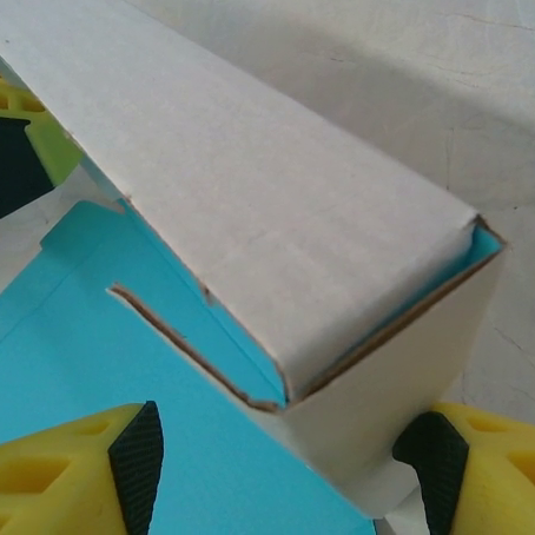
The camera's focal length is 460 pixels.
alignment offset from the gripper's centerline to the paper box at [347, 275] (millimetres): right by 7 / up by 44
